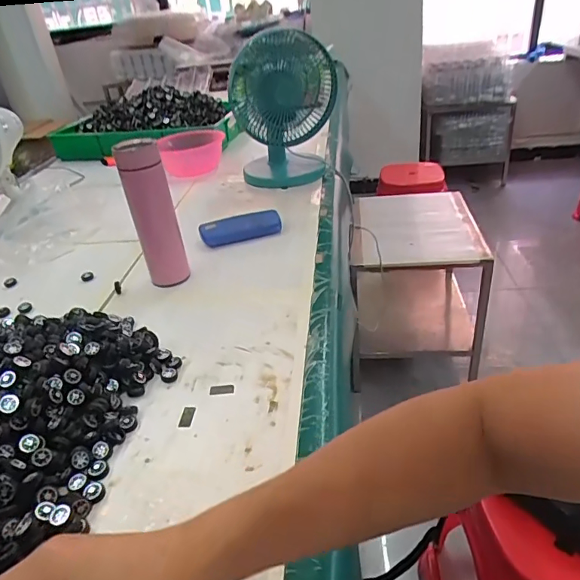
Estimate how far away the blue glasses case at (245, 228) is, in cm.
85.6
